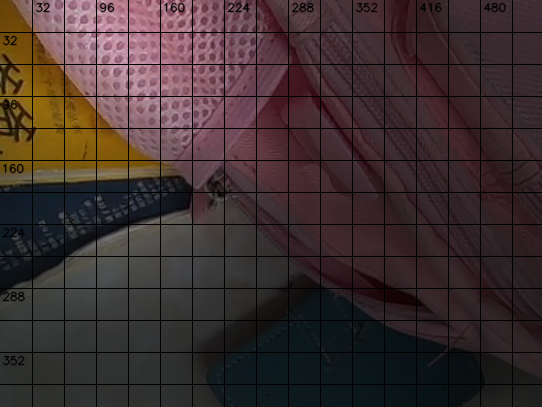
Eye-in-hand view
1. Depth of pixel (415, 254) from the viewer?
Approximately 0.20 m.
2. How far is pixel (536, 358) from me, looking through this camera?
Approximately 0.21 m.
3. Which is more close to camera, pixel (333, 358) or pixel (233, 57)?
Pixel (233, 57).
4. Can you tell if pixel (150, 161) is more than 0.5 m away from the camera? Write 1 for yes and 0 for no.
0
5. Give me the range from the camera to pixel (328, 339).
Approximately 0.24 m.
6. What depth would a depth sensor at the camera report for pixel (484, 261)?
Approximately 0.19 m.
